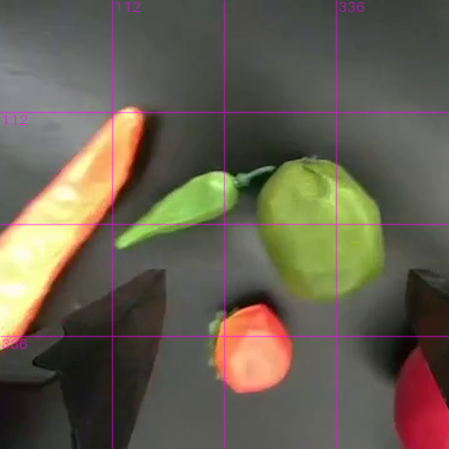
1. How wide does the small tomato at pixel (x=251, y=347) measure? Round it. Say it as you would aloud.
Three centimetres
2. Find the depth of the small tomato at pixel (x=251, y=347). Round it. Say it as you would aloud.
Sixteen centimetres
